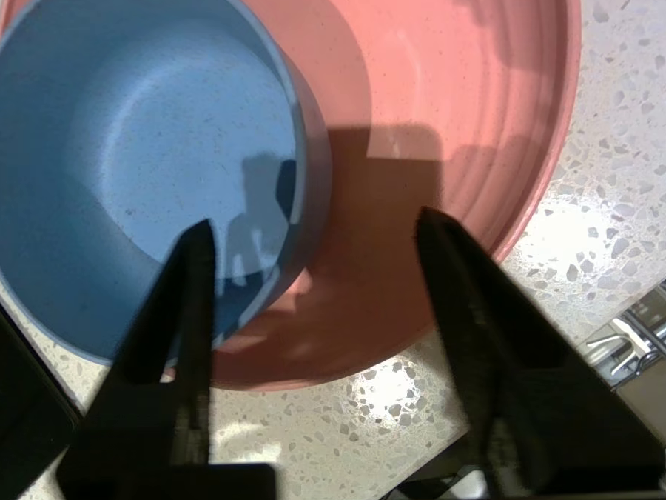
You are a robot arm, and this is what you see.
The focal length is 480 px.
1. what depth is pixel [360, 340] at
0.156 m.
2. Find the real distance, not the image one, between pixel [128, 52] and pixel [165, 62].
Roughly 0.014 m in a straight line.
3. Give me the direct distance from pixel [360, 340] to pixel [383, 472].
About 0.056 m, straight-line.
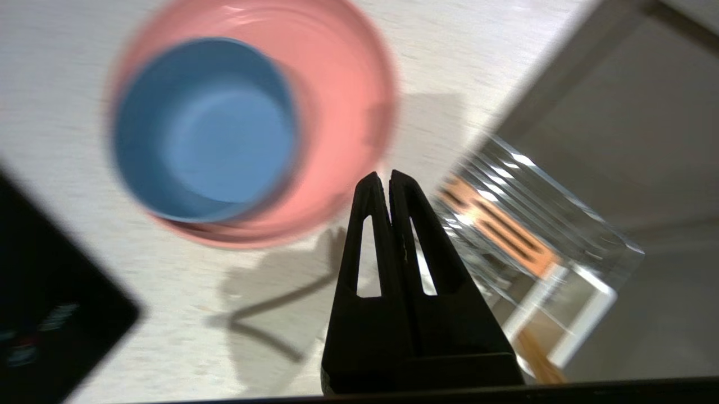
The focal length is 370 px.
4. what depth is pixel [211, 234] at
0.241 m.
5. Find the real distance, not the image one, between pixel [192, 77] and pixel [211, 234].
Roughly 0.113 m in a straight line.
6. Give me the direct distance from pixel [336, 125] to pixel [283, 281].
About 0.117 m, straight-line.
